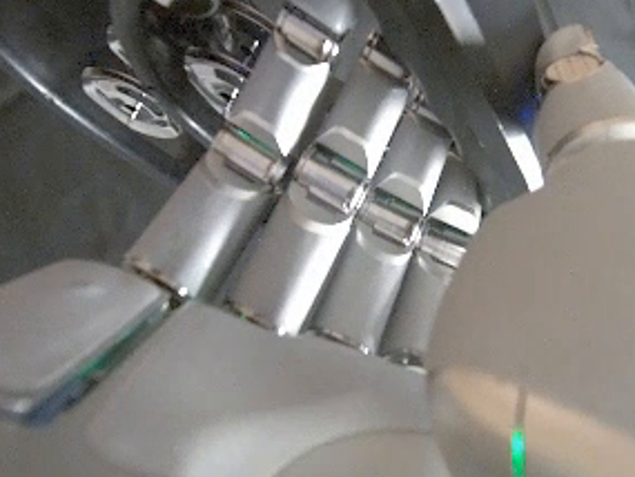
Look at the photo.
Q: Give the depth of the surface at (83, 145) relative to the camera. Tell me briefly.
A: Roughly 21.1 inches.
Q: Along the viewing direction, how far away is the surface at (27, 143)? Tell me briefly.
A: About 20.9 inches.
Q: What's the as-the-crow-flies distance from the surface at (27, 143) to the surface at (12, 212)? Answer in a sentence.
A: It comes to 2.7 inches.
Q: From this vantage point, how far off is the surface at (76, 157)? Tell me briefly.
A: Depth: 21.2 inches.
